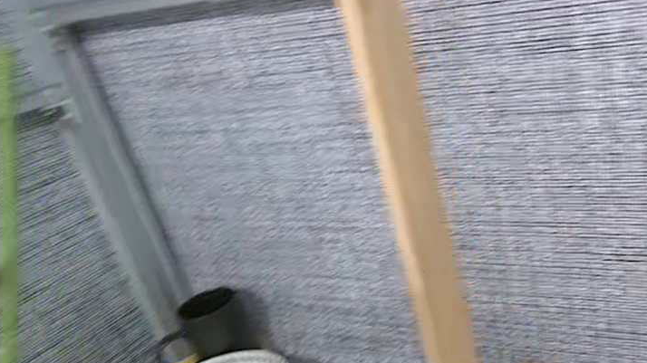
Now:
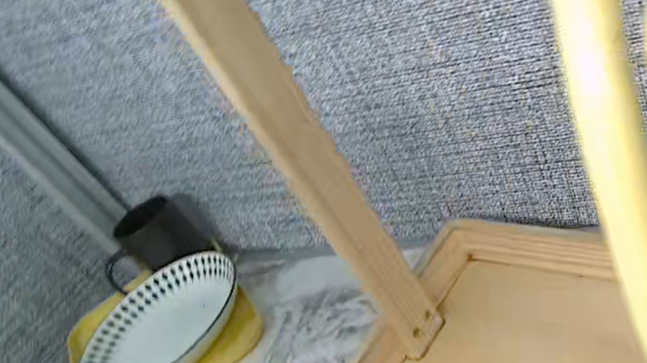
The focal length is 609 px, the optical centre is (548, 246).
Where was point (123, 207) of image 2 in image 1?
[186, 291]
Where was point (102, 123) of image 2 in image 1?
[202, 211]
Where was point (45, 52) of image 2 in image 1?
[177, 138]
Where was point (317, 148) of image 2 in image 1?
[445, 274]
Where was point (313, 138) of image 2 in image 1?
[445, 265]
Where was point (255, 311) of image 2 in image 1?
out of view
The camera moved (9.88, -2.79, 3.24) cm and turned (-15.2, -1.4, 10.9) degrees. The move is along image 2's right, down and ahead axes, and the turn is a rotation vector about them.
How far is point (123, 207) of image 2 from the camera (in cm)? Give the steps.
Match in image 1: (186, 291)
Lens distortion: small
With the camera's turn undone = (186, 291) rotated by (15.2, 1.4, -10.9) degrees = (205, 196)
Parallax in x = 205 − 123 = 82 px
Pixels from centre = 205 − 548 = -343 px
Depth = (focal length × move right − pixels from centre × move ahead) / parallax = (609 × 9.88 − (-343) × 3.24) / 82 = (6016.92 − (-1111.32)) / 82 = 7128.24 / 82 = 86.9 cm
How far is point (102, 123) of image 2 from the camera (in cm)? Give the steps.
Match in image 1: (202, 211)
Lens distortion: small, but non-square pixels can throw off triangulation
Depth ≈ 77.3 cm
